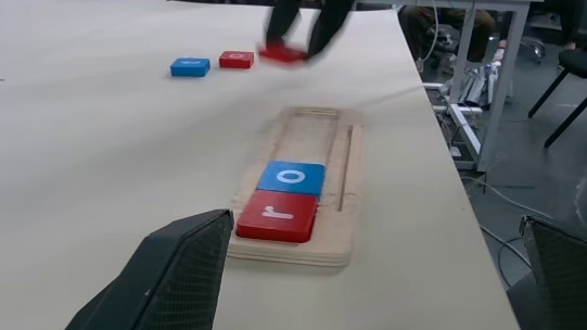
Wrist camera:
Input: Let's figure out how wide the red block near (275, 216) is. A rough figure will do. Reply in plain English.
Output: The red block near (275, 216) measures 3 centimetres across.
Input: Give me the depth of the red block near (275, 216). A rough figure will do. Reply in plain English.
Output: The red block near (275, 216) has a depth from the camera of 18 centimetres.
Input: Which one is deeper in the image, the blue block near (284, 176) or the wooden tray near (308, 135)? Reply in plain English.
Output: Between the blue block near (284, 176) and the wooden tray near (308, 135), the one that lies farther from the camera is the wooden tray.
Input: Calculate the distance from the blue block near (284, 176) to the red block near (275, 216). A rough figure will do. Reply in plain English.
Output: A straight line from the blue block near (284, 176) to the red block near (275, 216) would be 3 centimetres long.
